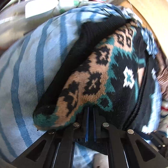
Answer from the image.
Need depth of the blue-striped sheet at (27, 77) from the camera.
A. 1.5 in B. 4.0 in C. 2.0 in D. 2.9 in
B.
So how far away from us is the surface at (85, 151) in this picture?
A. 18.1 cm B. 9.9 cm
B.
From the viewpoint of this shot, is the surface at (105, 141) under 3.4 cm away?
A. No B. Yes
A.
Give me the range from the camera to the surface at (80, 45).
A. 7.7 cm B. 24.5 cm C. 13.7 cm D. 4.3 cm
C.
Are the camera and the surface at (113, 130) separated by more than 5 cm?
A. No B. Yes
B.
